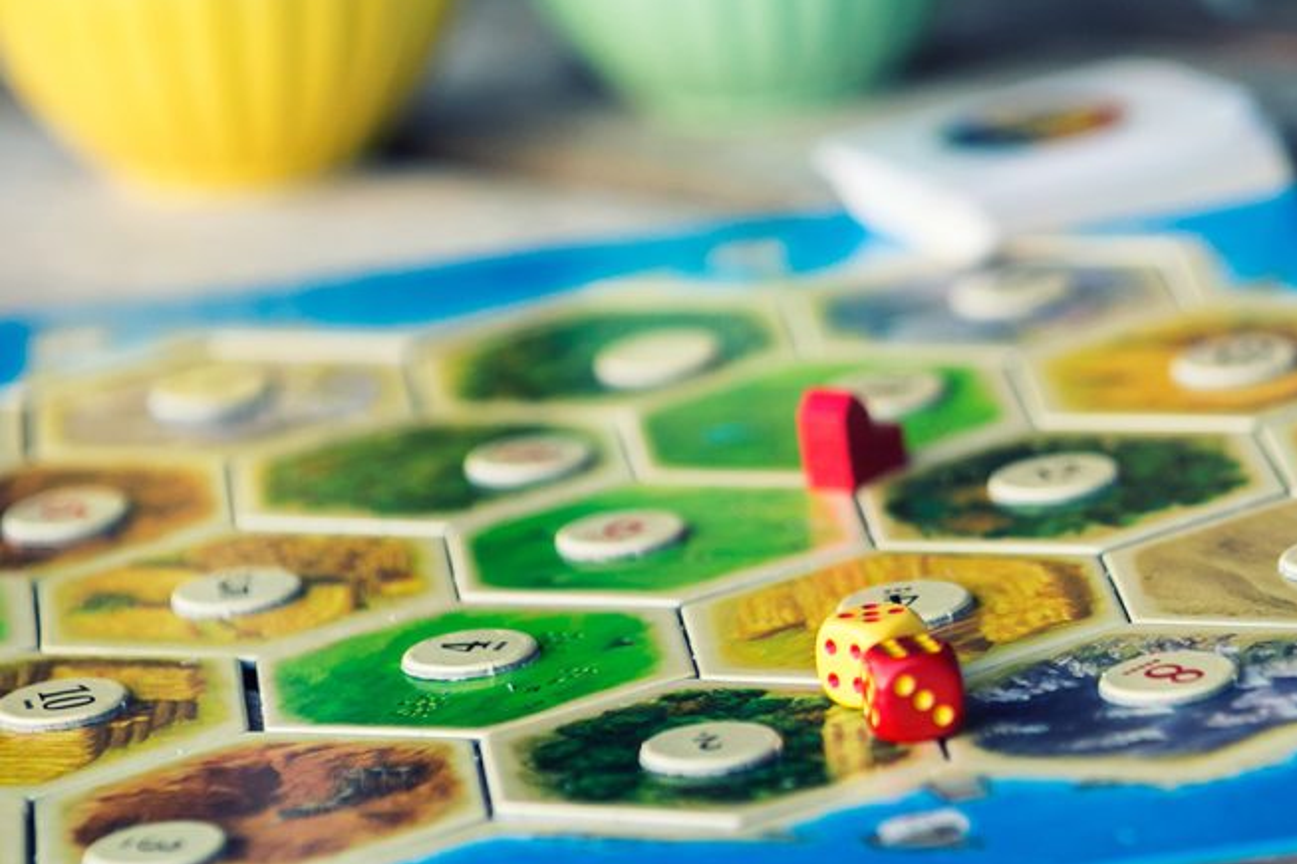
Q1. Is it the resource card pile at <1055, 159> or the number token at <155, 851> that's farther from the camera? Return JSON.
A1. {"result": "resource card pile"}

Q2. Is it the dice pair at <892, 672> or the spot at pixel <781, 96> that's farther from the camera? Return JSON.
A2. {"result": "spot at pixel <781, 96>"}

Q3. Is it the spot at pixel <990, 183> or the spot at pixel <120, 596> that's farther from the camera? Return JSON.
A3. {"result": "spot at pixel <990, 183>"}

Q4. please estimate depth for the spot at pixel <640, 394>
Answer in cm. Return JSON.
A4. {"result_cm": 85}

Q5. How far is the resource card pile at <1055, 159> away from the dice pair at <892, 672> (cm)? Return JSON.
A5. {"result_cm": 27}

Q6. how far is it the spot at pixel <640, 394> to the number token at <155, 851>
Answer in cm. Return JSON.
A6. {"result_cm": 20}

